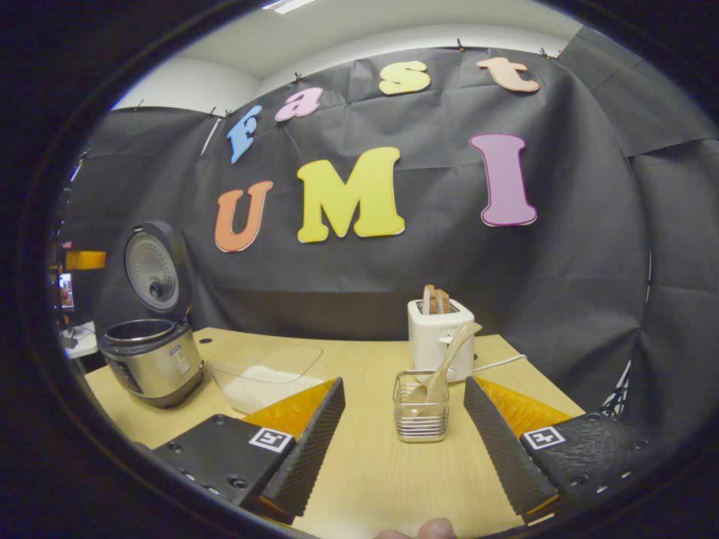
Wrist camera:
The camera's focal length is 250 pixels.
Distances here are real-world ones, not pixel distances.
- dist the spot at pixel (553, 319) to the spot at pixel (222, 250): 48 inches
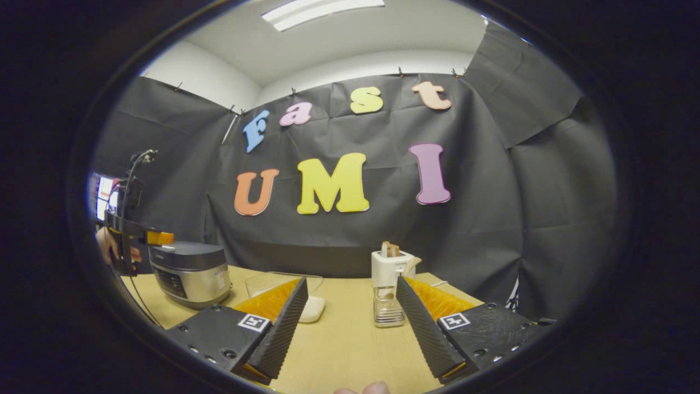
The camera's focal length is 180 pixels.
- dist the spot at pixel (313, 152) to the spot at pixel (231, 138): 33 inches
